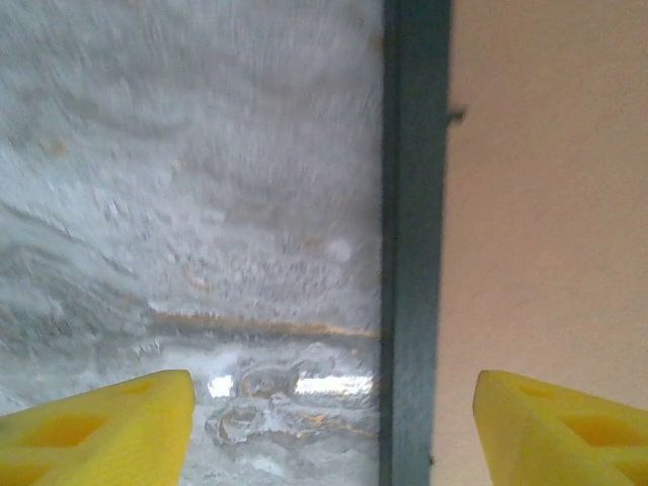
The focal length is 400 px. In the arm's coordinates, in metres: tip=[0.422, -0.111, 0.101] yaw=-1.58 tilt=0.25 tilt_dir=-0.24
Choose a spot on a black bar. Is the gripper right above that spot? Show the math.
Black bar: at (417, 24)
Spot straight below the gripper: (323, 286)
Gap right in the image: about 0.034 m
Gap up in the image: about 0.101 m
Image right, in the arm's axes = (cos(yaw), sin(yaw)) = (cos(-1.58), sin(-1.58)) = (-0.009, -1.000)
Image up, in the arm's axes = (-sin(yaw), cos(yaw)) = (1.000, -0.009)
Move = gap right * image right + gap up * image up = 0.034 * (-0.009, -1.000) + 0.101 * (1.000, -0.009) = (0.101, -0.035) m
Goal = tip + move = (0.422, -0.111) + (0.101, -0.035) = (0.523, -0.146) m
Distance to move = sqrt(0.101^2 + (-0.035)^2) = 0.107 m
Lined up (within 0.02 m)? 0.107 >= 0.02, so no
